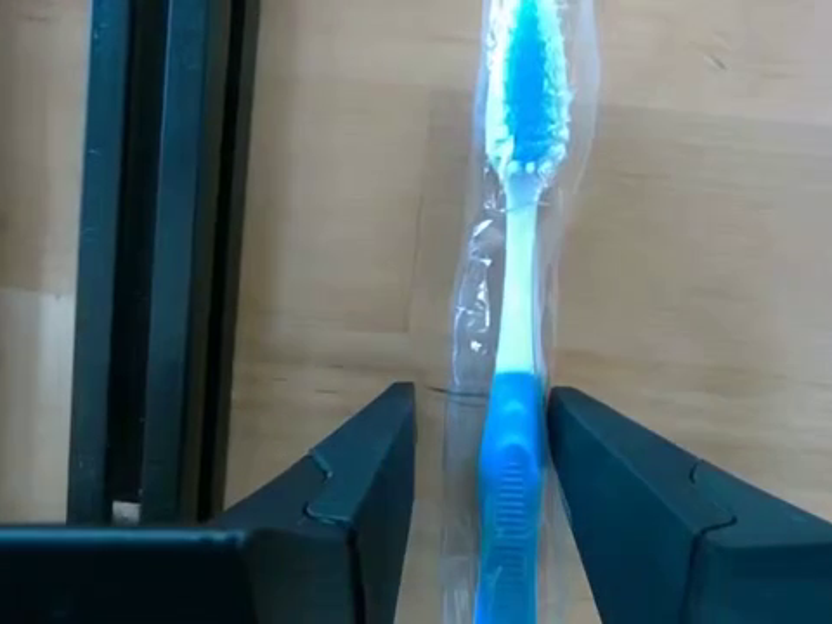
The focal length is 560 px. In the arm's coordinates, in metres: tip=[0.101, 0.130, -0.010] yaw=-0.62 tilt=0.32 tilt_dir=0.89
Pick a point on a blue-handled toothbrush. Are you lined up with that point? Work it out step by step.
Blue-handled toothbrush: pixel (527, 96)
Where the gripper would land: (481, 414)
Error right in the picture ≈ 0.006 m
Error up in the picture ≈ 0.056 m
Picture right, in the arm's axes = (cos(yaw), sin(yaw)) = (cos(-0.62), sin(-0.62)) = (0.814, -0.581)
Picture up, in the arm's axes = (-sin(yaw), cos(yaw)) = (0.581, 0.814)
Move = error right × picture right + error up × picture up = 0.006 × (0.814, -0.581) + 0.056 × (0.581, 0.814) = (0.037, 0.042) m
Goal = tip + move = (0.101, 0.130) + (0.037, 0.042) = (0.138, 0.172) m
Distance to move = √(0.037² + 0.042²) = 0.056 m
Lined up (within 0.02 m)? 0.056 ≥ 0.02, so no
